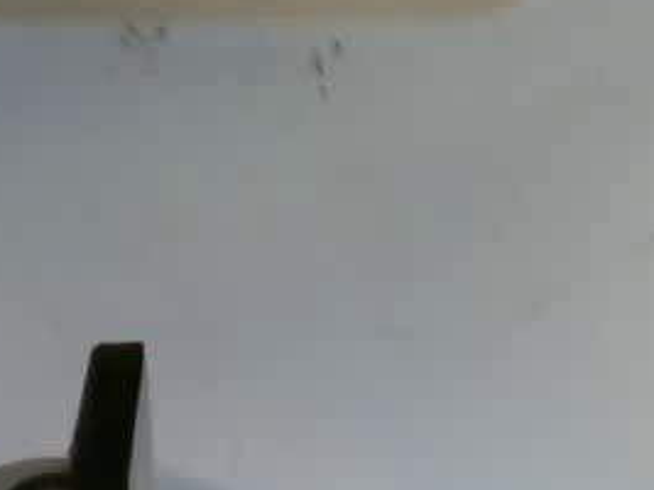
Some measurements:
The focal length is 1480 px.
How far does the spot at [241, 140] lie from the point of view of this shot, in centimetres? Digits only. 55.6
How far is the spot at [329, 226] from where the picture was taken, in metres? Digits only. 0.544
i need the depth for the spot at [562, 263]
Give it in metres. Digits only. 0.544
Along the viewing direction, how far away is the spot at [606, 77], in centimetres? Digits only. 57.4
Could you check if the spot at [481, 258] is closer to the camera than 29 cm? nope
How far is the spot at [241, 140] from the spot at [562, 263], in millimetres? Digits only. 125
